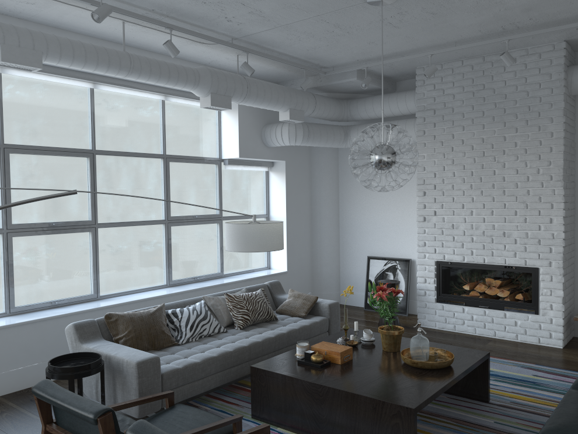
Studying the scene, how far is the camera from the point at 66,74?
199 inches

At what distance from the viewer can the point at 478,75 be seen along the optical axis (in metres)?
5.89

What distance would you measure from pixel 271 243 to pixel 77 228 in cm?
260

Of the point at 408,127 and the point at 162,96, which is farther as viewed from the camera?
the point at 408,127

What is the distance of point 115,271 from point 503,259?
19572 mm

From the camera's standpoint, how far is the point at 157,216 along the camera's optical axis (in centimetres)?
2478

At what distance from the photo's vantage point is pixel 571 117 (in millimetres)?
5639

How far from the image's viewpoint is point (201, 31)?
491 centimetres

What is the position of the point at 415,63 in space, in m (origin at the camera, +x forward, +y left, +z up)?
(6.20, -1.52, 1.84)

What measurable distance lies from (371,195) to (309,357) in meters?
4.01

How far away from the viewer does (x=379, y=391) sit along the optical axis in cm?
329

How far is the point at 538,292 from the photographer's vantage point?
5.59 m

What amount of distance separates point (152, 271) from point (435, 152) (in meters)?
20.1

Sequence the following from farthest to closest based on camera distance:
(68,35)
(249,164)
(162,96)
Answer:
(249,164)
(162,96)
(68,35)

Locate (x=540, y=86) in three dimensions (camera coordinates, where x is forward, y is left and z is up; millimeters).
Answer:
(5487, -2679, 1390)

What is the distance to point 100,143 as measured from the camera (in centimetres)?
2190

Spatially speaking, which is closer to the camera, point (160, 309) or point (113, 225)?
point (160, 309)

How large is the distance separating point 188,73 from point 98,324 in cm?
249

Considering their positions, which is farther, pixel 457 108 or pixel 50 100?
pixel 50 100

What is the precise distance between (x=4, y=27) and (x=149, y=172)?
69.9 feet

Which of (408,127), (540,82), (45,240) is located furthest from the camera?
(45,240)

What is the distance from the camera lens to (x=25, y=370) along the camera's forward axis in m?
4.56

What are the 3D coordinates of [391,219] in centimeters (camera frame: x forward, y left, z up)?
(732, -145, -4)
